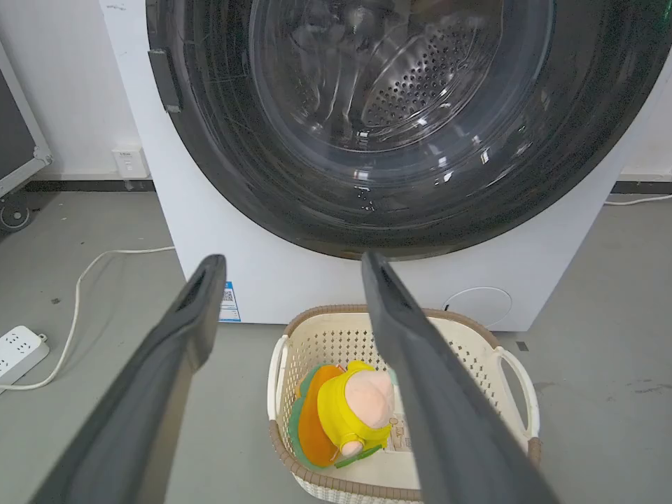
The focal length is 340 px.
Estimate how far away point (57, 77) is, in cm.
92.7
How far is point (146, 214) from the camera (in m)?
1.041
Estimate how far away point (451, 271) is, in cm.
52.1
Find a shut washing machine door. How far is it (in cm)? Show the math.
Pixel: (558, 176)
Endpoints: (176, 130), (626, 130)
Size in the image = 626 − 176 = 450 px
Actual size ≈ 47.1 cm
Distance = focal length × actual size / size in the image = 340 × 47.1 / 450 = 35.6 cm
